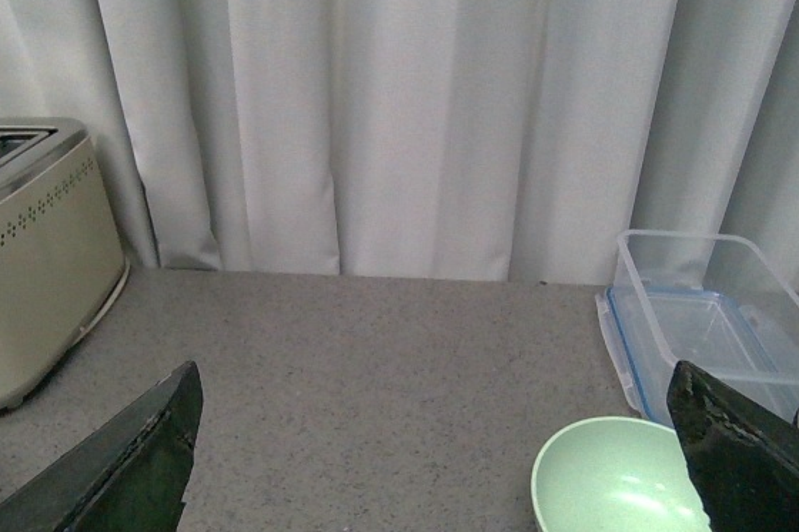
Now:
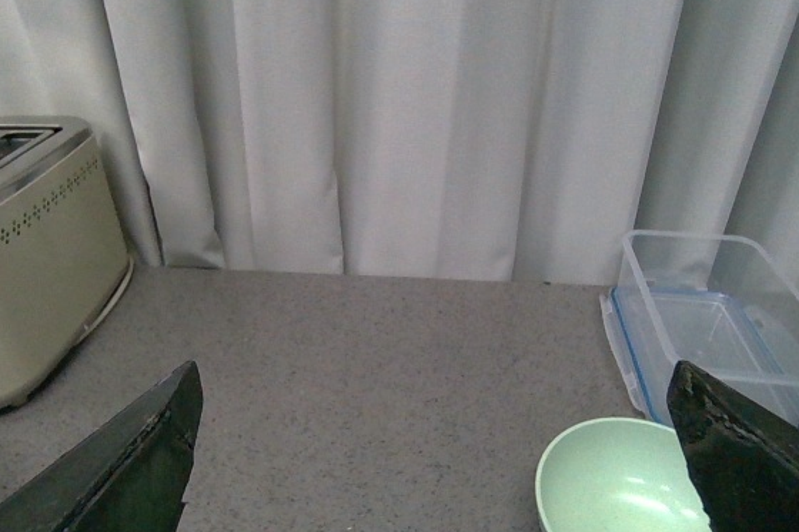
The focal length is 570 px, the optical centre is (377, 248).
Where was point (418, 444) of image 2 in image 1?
[415, 444]
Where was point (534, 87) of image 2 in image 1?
[529, 87]
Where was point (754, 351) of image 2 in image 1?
[749, 350]
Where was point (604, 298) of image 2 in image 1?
[599, 298]
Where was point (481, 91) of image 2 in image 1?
[476, 92]
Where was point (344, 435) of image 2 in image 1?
[340, 436]
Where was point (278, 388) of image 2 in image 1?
[275, 389]
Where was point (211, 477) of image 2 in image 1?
[208, 478]
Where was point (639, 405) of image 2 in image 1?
[635, 404]
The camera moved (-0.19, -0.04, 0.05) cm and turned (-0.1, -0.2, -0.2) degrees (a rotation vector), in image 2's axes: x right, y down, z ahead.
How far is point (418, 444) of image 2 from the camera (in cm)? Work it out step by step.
Same point in image 1: (415, 444)
Lens distortion: small
Without the rotation = (415, 444) rotated by (0.1, 0.2, 0.2) degrees = (416, 443)
Parallax in x = 416 − 418 = -2 px, too small to triangulate
Estimated depth ≈ 44.4 cm
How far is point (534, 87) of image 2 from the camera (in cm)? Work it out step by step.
Same point in image 1: (529, 87)
Lens distortion: small
Without the rotation = (529, 87) rotated by (0.1, 0.2, 0.2) degrees = (532, 86)
Parallax in x = 532 − 534 = -2 px, too small to triangulate
Estimated depth ≈ 55.4 cm
